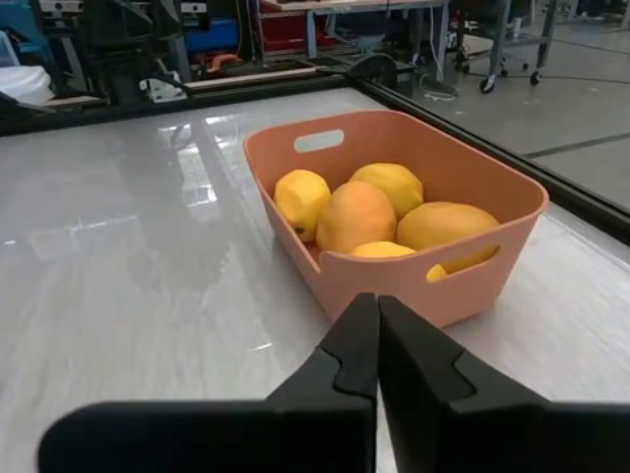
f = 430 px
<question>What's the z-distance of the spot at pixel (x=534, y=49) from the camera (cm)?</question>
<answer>Seen from the camera, the spot at pixel (x=534, y=49) lies at a depth of 385.0 centimeters.</answer>
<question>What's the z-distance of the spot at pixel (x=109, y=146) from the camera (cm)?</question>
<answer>Seen from the camera, the spot at pixel (x=109, y=146) lies at a depth of 55.5 centimeters.</answer>
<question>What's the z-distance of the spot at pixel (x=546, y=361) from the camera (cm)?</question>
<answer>Seen from the camera, the spot at pixel (x=546, y=361) lies at a depth of 23.7 centimeters.</answer>
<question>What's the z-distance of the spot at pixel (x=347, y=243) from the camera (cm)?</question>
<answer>Seen from the camera, the spot at pixel (x=347, y=243) lies at a depth of 27.4 centimeters.</answer>
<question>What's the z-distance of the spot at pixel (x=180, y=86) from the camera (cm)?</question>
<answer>Seen from the camera, the spot at pixel (x=180, y=86) lies at a depth of 66.6 centimeters.</answer>
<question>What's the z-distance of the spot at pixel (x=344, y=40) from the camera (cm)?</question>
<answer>Seen from the camera, the spot at pixel (x=344, y=40) lies at a depth of 352.8 centimeters.</answer>
